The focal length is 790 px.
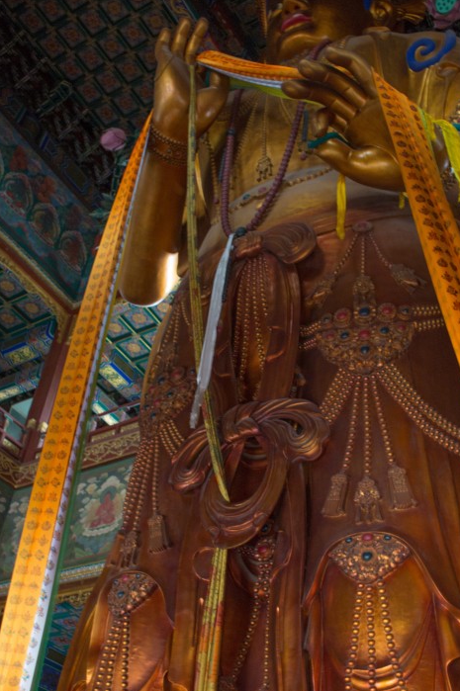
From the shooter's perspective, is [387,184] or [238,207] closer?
[387,184]

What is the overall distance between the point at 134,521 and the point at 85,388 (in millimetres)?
331

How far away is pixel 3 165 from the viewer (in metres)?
6.06

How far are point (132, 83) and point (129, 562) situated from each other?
432cm

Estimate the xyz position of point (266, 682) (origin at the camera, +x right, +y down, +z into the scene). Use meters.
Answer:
(0.07, 0.66, 1.52)

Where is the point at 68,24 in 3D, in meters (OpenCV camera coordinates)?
(-1.05, -2.10, 5.32)

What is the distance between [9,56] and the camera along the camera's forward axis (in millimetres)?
5855

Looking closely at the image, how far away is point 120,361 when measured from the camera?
7.30 meters

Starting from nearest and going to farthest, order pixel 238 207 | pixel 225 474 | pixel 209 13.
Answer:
pixel 225 474, pixel 238 207, pixel 209 13

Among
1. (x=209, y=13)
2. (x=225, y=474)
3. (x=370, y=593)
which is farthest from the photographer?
(x=209, y=13)

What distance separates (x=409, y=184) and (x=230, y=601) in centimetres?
97

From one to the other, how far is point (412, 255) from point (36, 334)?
5.86 m

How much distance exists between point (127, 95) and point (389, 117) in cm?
399

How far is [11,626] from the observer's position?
1.55m

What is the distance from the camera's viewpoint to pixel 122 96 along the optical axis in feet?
18.1

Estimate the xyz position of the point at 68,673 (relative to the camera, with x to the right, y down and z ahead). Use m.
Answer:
(-0.34, 0.70, 1.68)

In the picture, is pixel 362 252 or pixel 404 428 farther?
pixel 362 252

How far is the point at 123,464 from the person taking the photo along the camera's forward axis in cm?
544

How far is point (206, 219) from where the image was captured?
8.25 ft

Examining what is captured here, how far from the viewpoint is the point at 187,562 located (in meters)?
1.66

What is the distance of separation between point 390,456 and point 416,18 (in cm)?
211

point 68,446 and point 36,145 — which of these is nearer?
point 68,446

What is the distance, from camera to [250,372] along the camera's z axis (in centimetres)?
202
